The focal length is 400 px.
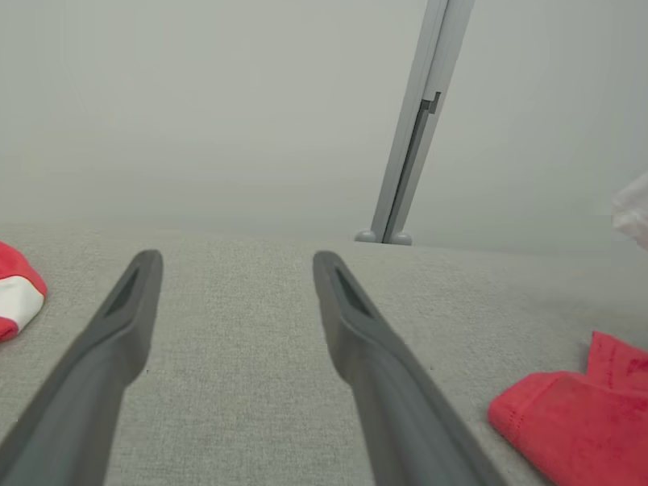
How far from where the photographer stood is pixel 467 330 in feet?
1.130

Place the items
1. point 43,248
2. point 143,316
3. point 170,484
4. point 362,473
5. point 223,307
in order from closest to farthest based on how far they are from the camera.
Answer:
point 143,316 < point 170,484 < point 362,473 < point 223,307 < point 43,248

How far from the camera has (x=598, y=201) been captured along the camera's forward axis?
0.816 meters

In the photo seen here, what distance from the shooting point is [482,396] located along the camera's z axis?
0.282 metres

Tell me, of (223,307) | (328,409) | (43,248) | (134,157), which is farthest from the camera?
(134,157)

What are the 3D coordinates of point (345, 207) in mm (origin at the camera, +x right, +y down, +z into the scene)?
(37, -66, 752)

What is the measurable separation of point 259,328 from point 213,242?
0.148 metres

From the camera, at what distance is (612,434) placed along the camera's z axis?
9.07 inches

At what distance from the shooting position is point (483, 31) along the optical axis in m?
0.645

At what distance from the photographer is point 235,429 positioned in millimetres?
222

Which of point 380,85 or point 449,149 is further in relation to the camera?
point 449,149

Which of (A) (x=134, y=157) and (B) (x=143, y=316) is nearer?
(B) (x=143, y=316)

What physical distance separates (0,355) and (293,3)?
1.921ft

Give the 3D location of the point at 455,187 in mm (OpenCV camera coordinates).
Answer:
(235, -101, 769)

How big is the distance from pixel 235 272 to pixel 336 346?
29.1 cm

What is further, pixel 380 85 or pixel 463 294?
pixel 380 85

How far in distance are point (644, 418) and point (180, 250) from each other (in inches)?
14.23

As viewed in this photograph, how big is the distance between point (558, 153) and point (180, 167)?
666mm

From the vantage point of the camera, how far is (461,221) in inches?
31.69

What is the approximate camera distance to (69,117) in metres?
0.596

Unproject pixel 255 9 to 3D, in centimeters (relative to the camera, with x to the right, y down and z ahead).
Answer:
(-10.1, -35.2, 57.3)

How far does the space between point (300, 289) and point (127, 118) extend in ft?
1.563

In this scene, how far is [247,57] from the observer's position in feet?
1.975
